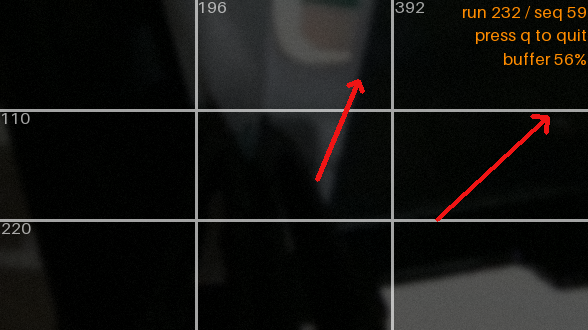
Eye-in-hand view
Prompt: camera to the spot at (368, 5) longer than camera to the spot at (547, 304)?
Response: no

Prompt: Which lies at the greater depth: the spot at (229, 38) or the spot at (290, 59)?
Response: spot at (290, 59)

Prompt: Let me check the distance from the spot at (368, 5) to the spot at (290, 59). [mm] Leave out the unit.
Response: 25

